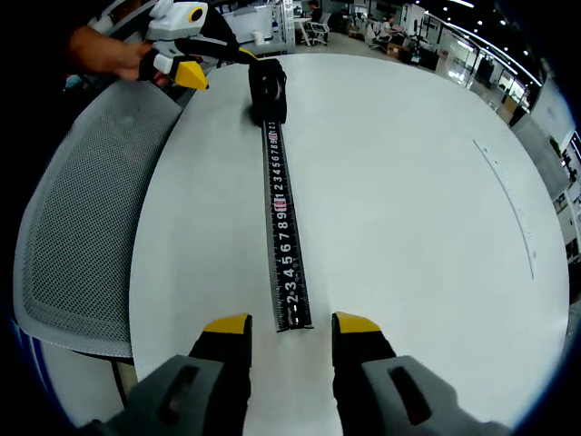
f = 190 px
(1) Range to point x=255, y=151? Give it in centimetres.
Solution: 21.3 centimetres
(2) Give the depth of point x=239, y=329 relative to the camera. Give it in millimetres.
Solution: 86 millimetres
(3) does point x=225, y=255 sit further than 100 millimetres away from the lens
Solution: Yes
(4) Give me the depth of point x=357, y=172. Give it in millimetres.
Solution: 193 millimetres
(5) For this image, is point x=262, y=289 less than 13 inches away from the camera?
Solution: Yes
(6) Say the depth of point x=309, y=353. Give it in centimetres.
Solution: 12.3 centimetres
